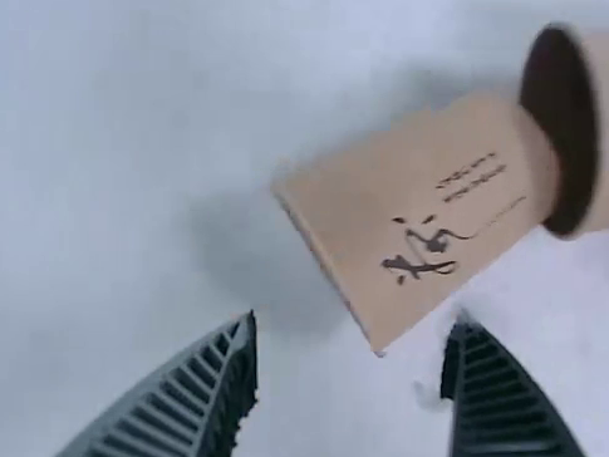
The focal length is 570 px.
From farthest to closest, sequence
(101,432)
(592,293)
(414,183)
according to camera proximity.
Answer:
(592,293)
(414,183)
(101,432)

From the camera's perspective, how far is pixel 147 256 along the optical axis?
0.26 metres

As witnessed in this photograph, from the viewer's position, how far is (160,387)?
3.97 inches

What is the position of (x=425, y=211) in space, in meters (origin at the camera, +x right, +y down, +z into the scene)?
(0.037, -0.005, 0.174)

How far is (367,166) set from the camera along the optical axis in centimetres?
17.7

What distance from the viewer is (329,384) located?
0.795ft

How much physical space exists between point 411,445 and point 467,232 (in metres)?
0.10

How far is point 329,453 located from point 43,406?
5.39 inches

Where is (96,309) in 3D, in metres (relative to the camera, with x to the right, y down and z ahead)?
(-0.098, 0.038, 0.265)

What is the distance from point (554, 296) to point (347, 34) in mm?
142

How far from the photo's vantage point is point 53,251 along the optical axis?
273mm

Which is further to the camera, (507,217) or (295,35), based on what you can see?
(295,35)

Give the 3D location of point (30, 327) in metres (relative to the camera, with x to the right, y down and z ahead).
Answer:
(-0.132, 0.047, 0.271)

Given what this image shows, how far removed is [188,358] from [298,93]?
0.568 feet

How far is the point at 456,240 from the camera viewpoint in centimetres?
17.7

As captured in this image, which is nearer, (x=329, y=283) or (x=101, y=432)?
(x=101, y=432)

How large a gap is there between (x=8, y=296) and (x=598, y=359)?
0.868 feet

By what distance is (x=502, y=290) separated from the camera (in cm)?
23.3

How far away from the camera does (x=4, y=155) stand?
0.28m

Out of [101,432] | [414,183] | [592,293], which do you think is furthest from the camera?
[592,293]

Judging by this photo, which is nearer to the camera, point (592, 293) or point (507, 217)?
point (507, 217)

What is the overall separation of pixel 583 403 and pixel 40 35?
11.79 inches

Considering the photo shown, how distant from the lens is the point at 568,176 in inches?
7.44
